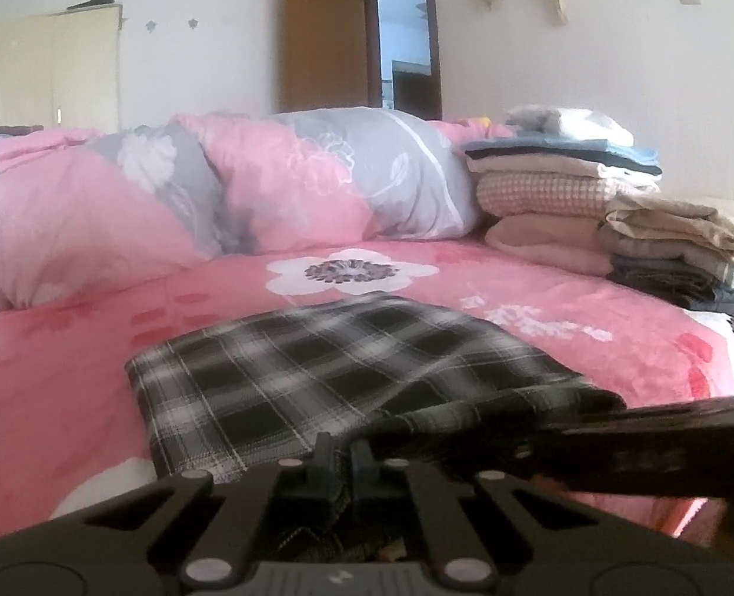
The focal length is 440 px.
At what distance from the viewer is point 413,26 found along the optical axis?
2.50 metres

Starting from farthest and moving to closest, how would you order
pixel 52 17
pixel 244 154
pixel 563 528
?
pixel 52 17
pixel 244 154
pixel 563 528

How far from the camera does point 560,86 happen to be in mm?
1580

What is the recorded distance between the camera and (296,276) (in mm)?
627

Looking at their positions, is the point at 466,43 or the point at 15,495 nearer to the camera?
the point at 15,495

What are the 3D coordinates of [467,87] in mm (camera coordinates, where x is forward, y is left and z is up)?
(2047, -521, 1082)

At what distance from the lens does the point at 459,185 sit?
0.81m

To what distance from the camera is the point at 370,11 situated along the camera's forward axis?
2.67 m

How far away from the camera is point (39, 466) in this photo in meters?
0.20

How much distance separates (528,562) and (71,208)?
651mm

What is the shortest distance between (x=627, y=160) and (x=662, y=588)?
707mm

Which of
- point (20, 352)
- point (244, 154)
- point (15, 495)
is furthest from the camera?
point (244, 154)

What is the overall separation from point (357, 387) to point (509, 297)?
313 millimetres

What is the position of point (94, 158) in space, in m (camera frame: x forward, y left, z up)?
(0.564, 0.412, 0.226)

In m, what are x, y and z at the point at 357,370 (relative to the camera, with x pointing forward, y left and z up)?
(0.259, 0.006, -0.043)

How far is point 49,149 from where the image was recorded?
55.9cm

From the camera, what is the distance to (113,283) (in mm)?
556

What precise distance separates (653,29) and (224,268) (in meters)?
1.66

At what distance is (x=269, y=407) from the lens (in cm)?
22.7

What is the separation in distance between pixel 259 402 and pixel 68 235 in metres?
0.47

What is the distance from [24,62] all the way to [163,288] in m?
2.00

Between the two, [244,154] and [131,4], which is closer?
[244,154]

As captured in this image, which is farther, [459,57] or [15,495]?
[459,57]
